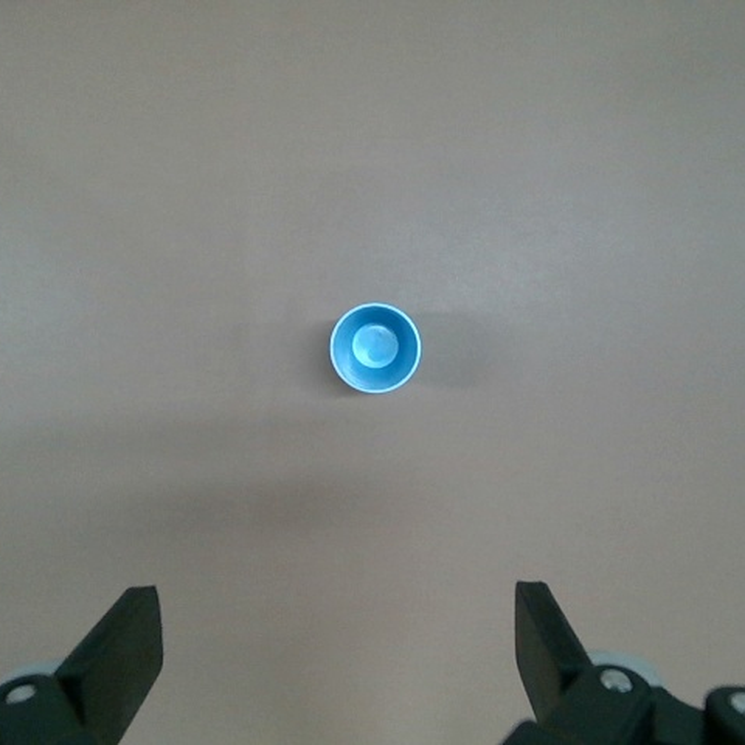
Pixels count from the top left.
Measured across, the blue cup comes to 86 mm.
